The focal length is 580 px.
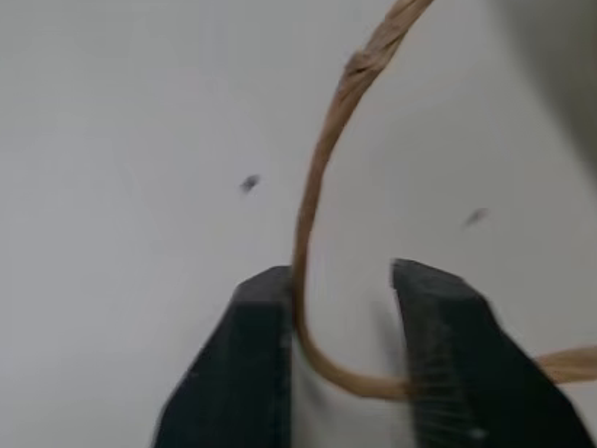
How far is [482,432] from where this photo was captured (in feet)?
0.210

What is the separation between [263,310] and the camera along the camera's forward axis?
0.259 ft

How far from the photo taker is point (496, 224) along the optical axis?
0.423 ft

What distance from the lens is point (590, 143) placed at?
5.78 inches

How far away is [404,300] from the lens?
0.298 feet

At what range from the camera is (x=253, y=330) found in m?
0.075

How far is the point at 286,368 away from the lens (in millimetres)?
72

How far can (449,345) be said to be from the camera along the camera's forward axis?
7.2 cm

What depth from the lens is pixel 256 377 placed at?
0.069 m
